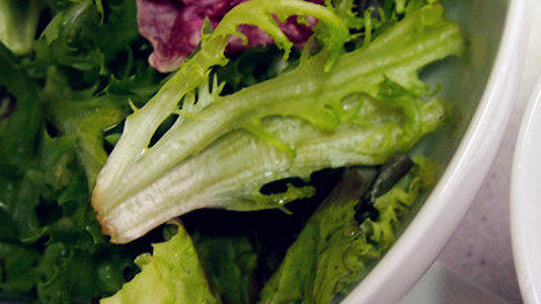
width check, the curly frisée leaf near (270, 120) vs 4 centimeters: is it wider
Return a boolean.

false

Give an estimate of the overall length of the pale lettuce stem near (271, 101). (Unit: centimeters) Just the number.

5.4

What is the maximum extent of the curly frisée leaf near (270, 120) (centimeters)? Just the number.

5.5

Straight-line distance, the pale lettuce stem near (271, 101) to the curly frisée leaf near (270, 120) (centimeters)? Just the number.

0.3

